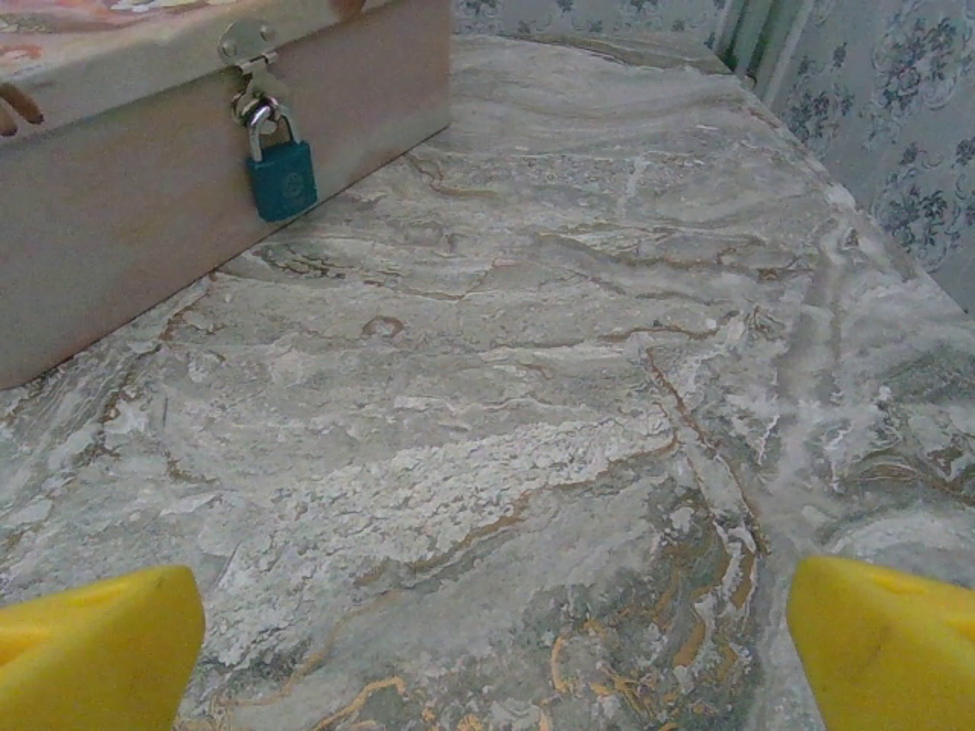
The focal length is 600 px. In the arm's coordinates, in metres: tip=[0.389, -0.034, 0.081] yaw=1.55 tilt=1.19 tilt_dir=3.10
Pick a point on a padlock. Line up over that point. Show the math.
Padlock: at (282, 174)
Going straight down, the gripper lands at: (485, 699)
Gap right in the picture ≈ -0.078 m
Gap up in the picture ≈ 0.171 m
Picture right, in the arm's axes = (cos(yaw), sin(yaw)) = (cos(1.55), sin(1.55)) = (0.021, 1.000)
Picture up, in the arm's axes = (-sin(yaw), cos(yaw)) = (-1.000, 0.021)
Move = gap right · picture right + gap up · picture up = -0.078 · (0.021, 1.000) + 0.171 · (-1.000, 0.021) = (-0.173, -0.074) m
Goal = tip + move = (0.389, -0.034) + (-0.173, -0.074) = (0.216, -0.108) m
Distance to move = √((-0.173)² + (-0.074)²) = 0.188 m
Lined up before moving (within 0.02 m)? 0.188 ≥ 0.02, so no
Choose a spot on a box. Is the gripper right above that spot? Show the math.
Box: at (127, 198)
Going straight down, the gripper lands at: (485, 699)
Gap right in the picture ≈ -0.116 m
Gap up in the picture ≈ 0.131 m
Picture right, in the arm's axes = (cos(yaw), sin(yaw)) = (cos(1.55), sin(1.55)) = (0.021, 1.000)
Picture up, in the arm's axes = (-sin(yaw), cos(yaw)) = (-1.000, 0.021)
Move = gap right · picture right + gap up · picture up = -0.116 · (0.021, 1.000) + 0.131 · (-1.000, 0.021) = (-0.133, -0.113) m
Goal = tip + move = (0.389, -0.034) + (-0.133, -0.113) = (0.256, -0.147) m
Distance to move = √((-0.133)² + (-0.113)²) = 0.175 m
Lined up (within 0.02 m)? 0.175 ≥ 0.02, so no
